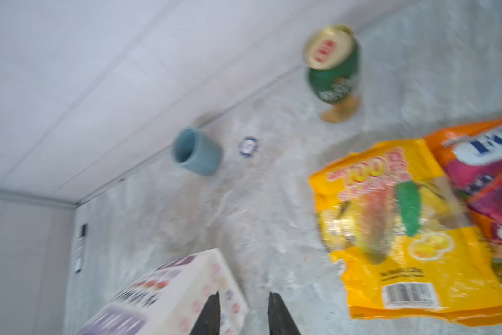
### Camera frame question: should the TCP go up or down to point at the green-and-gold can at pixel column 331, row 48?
up

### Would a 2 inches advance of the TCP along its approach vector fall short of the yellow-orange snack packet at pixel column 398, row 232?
yes

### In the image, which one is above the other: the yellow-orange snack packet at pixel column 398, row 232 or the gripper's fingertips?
the yellow-orange snack packet at pixel column 398, row 232

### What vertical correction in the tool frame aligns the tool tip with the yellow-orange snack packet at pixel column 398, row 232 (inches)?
down: 2.0

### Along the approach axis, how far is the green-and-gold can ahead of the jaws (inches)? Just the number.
8.6

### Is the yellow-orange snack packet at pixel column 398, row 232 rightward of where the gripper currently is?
yes

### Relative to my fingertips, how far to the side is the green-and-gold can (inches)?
right: 4.2

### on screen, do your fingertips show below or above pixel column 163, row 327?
above

